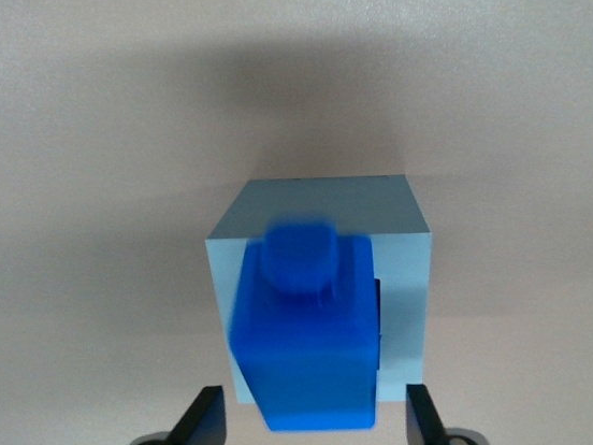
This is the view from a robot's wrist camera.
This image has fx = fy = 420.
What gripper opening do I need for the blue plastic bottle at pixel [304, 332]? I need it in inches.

The blue plastic bottle at pixel [304, 332]: about 1.8 in.

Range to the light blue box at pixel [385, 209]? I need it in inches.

The camera is 7.4 in from the light blue box at pixel [385, 209].

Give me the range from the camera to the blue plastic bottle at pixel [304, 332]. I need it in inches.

About 4.9 in from the camera.

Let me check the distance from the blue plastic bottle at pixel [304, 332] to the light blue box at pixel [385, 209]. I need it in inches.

~3.2 in

